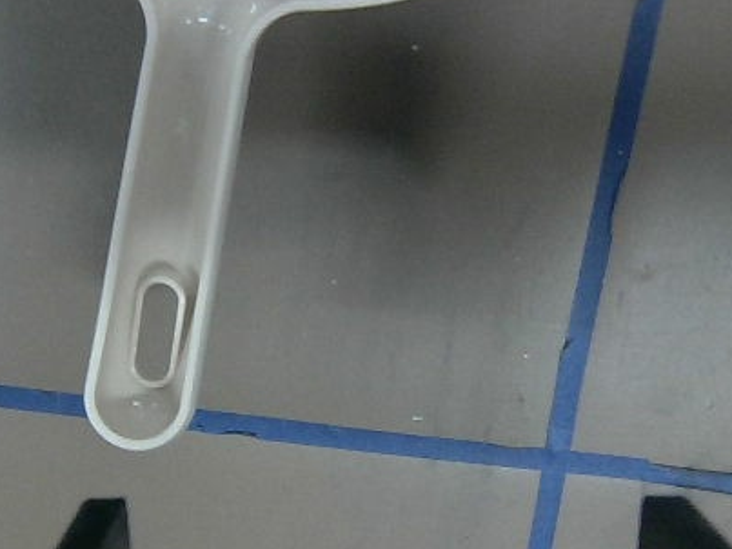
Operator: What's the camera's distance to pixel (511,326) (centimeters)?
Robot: 32.7
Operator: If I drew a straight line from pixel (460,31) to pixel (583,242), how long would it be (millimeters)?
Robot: 89
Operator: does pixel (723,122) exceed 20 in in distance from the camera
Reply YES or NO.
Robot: NO.
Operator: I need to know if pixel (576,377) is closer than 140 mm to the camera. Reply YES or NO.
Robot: NO.
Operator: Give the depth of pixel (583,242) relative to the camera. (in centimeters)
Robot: 32.1
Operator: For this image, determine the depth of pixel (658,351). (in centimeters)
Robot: 33.2
